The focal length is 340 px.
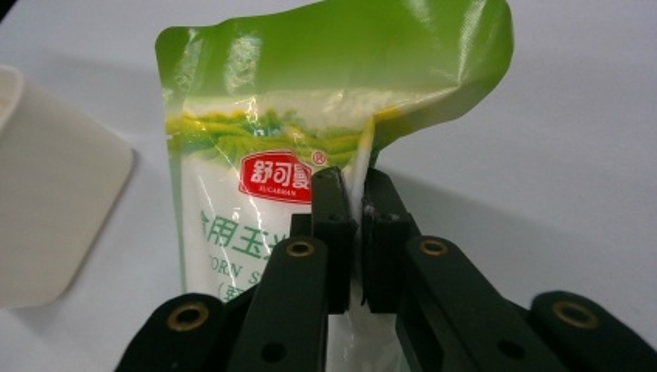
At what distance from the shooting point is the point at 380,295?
0.259 feet

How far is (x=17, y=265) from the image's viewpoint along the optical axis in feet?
0.662

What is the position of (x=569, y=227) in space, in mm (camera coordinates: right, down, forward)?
(113, 19, 157)

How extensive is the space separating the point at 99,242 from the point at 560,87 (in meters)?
0.321

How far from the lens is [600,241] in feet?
0.494

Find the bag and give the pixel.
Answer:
(310, 117)

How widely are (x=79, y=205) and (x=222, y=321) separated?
226mm

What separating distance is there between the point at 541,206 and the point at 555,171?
0.020 metres

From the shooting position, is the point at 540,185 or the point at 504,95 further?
the point at 504,95

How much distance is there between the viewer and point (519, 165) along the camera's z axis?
0.174 m

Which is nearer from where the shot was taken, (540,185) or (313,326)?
(313,326)

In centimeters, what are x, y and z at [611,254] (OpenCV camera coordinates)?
(12.5, 3.1, 14.7)

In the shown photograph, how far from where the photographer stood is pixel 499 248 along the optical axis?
0.535 feet

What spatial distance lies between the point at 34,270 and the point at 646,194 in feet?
1.112

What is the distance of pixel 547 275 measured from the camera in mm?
153

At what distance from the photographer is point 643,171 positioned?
0.155 m

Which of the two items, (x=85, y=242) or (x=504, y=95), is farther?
(x=85, y=242)

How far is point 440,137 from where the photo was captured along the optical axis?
0.640 feet
